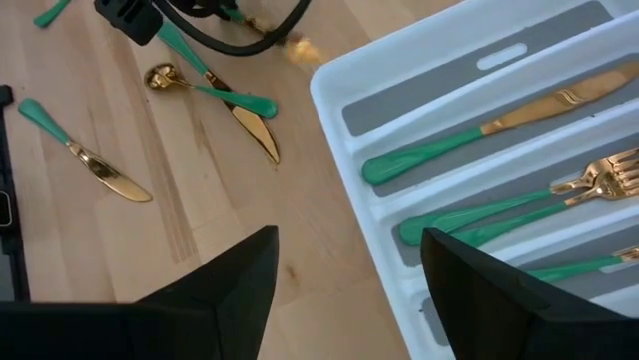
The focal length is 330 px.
gripper advance to level with the spoon at column 163, row 76: 271 millimeters
gripper advance to level with the knife at column 112, row 178: 219 millimeters
gripper advance to level with the teal handle at column 382, row 168: 160 millimeters
the spoon at column 163, row 76 in-plane TCP correction: Left by 183 millimeters / up by 40 millimeters
gripper lateral delta to the teal handle at column 382, row 168: Right by 40 millimeters
